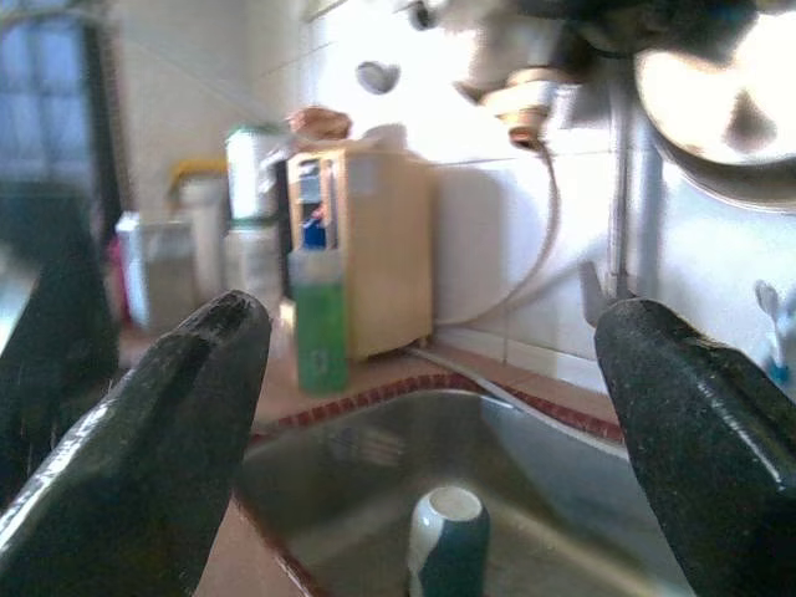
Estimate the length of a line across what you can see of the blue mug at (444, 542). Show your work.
Actual size ≈ 7.7 cm
Endpoints: (409, 539), (487, 547)
Apparent size = sqrt((487 - 409)^2 + (547 - 539)^2) = 78 px
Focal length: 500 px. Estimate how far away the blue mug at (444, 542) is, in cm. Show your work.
Distance = focal length * actual size / apparent size = 500 * 7.7 / 78 = 49.4 cm
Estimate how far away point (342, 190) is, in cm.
61.7
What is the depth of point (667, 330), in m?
0.080
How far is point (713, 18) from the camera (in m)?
0.383
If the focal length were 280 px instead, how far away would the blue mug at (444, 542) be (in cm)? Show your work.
Distance = focal length * actual size / apparent size = 280 * 7.7 / 78 = 27.6 cm
